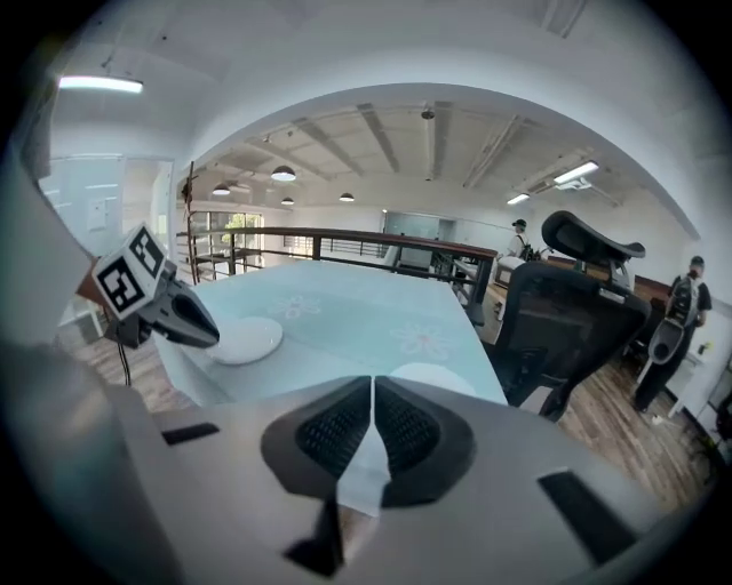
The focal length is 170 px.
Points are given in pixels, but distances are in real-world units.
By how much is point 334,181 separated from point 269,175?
7.781ft

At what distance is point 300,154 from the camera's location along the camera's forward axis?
431.0 centimetres

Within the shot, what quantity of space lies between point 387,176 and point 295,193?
3.595 metres

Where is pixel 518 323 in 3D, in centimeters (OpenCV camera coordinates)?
(41.7, 9.5, 40.1)

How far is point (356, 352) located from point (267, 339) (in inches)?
6.98

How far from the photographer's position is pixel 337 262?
1.362 metres

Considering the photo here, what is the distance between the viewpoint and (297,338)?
0.338m

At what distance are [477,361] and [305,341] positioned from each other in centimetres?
36.1

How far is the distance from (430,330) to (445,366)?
5.33 inches

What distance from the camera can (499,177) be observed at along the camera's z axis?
3.797 m

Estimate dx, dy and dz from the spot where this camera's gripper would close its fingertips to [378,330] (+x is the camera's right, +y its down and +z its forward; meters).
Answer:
(0.020, 0.045, 0.303)

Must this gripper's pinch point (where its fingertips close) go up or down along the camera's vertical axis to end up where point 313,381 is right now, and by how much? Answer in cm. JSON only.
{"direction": "down", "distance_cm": 8.7}

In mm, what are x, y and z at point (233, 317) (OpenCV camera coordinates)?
(-355, 68, 369)

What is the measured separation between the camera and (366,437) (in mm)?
166

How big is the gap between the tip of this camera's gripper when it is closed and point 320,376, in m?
0.185

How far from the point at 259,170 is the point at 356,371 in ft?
23.693

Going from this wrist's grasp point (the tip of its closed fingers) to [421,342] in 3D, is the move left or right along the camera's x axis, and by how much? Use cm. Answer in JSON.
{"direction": "right", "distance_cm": 11.9}

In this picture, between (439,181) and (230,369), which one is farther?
(439,181)

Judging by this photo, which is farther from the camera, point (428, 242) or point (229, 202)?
point (229, 202)

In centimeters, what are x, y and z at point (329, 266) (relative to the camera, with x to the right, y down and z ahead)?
(-27.1, -15.2, 107.5)

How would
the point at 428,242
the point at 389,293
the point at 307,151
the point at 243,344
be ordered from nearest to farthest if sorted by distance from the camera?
the point at 243,344
the point at 389,293
the point at 428,242
the point at 307,151

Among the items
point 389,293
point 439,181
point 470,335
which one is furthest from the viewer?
point 439,181

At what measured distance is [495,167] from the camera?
11.132ft

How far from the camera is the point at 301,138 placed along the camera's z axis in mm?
3460

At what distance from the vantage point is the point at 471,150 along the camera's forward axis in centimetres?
321.4

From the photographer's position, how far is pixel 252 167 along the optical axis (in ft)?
14.201
